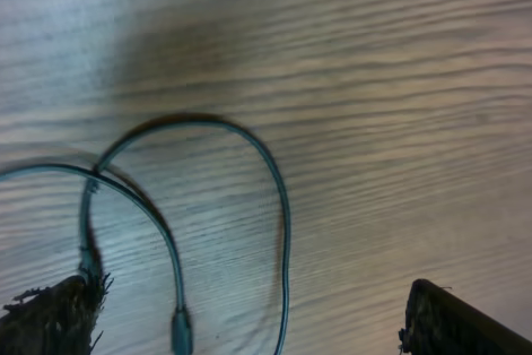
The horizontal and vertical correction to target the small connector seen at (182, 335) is 4.9 cm to the left and 13.6 cm down.
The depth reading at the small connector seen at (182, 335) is 24.4 cm.
